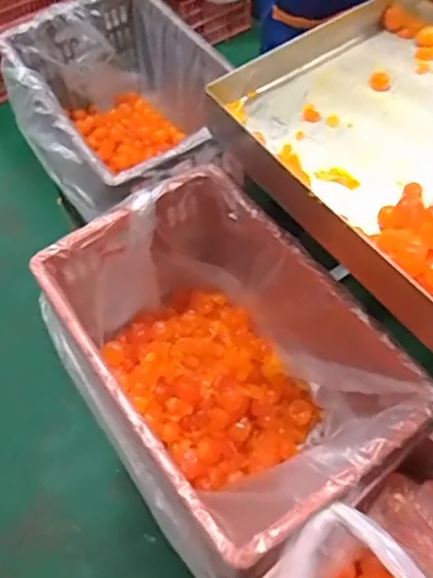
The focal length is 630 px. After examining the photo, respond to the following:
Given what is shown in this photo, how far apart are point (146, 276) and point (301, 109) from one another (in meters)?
0.352

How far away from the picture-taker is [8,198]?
1885 millimetres

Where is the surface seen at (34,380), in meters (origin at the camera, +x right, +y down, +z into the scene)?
(-0.571, 0.285, 1.972)

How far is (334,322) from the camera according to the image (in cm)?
81.3

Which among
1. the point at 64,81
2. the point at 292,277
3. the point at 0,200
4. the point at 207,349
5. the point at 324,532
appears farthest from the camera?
the point at 0,200

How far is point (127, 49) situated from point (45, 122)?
379mm

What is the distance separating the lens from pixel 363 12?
897mm

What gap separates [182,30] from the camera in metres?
1.131

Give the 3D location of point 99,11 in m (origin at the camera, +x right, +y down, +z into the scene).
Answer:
(-0.233, -0.554, 1.223)

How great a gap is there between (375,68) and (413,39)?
0.093 m

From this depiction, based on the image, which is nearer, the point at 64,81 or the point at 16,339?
the point at 64,81

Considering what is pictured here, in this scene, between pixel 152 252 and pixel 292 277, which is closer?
pixel 292 277

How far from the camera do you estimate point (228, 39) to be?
221.5 centimetres

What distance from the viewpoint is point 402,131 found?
81.0cm

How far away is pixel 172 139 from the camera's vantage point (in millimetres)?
1270

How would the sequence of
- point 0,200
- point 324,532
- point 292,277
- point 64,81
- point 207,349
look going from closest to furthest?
point 324,532, point 292,277, point 207,349, point 64,81, point 0,200

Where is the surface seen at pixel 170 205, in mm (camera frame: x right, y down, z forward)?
(-69, -125, 931)

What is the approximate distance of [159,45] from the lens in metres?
1.209

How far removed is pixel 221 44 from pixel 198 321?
5.077 ft

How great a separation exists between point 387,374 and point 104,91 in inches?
33.54

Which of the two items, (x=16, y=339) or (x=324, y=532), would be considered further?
(x=16, y=339)

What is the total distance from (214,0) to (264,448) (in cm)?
166.0

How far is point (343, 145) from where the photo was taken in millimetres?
791
